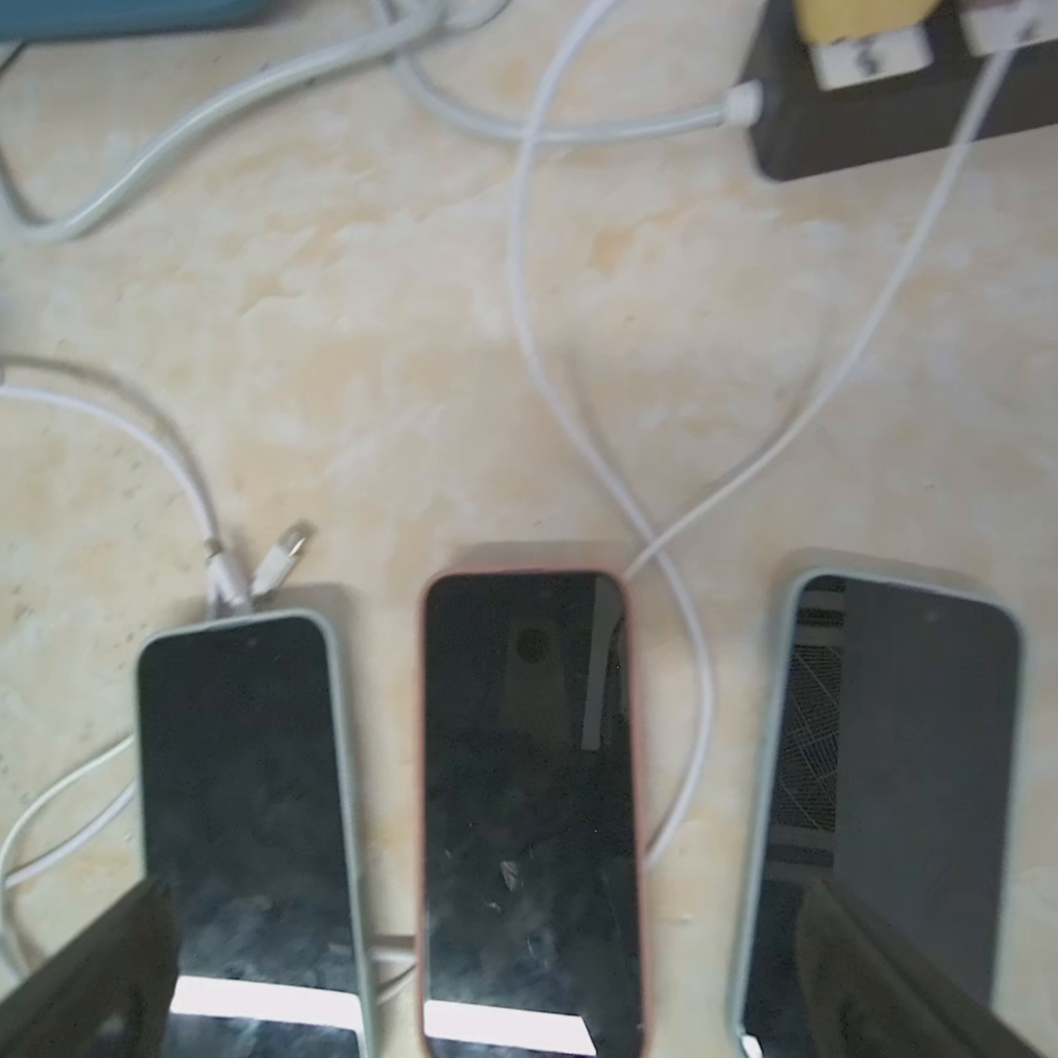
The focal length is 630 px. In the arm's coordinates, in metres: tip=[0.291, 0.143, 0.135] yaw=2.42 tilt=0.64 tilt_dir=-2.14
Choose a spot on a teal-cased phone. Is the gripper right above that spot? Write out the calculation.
Teal-cased phone: pixel (245, 790)
Spot straight below the gripper: (536, 748)
Offset right in the image ≈ -0.099 m
Offset up in the image ≈ -0.016 m
Image right, in the arm's axes = (cos(yaw), sin(yaw)) = (cos(2.42), sin(2.42)) = (-0.751, 0.661)
Image up, in the arm's axes = (-sin(yaw), cos(yaw)) = (-0.661, -0.751)
Move = offset right * image right + offset up * image up = -0.099 * (-0.751, 0.661) + (-0.016) * (-0.661, -0.751) = (0.085, -0.053) m
Goal = tip + move = (0.291, 0.143) + (0.085, -0.053) = (0.376, 0.090) m
Length of the move = sqrt(0.085^2 + (-0.053)^2) = 0.100 m
Lined up (within 0.02 m)? 0.100 >= 0.02, so no
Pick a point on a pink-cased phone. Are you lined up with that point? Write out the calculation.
Pink-cased phone: pixel (528, 790)
Spot straight below the gripper: (536, 748)
Offset right in the image ≈ -0.002 m
Offset up in the image ≈ -0.013 m
Image right, in the arm's axes = (cos(yaw), sin(yaw)) = (cos(2.42), sin(2.42)) = (-0.751, 0.661)
Image up, in the arm's axes = (-sin(yaw), cos(yaw)) = (-0.661, -0.751)
Move = offset right * image right + offset up * image up = -0.002 * (-0.751, 0.661) + (-0.013) * (-0.661, -0.751) = (0.010, 0.008) m
Goal = tip + move = (0.291, 0.143) + (0.010, 0.008) = (0.301, 0.151) m
Length of the move = sqrt(0.010^2 + 0.008^2) = 0.013 m
Lined up (within 0.02 m)? 0.013 < 0.02, so yes
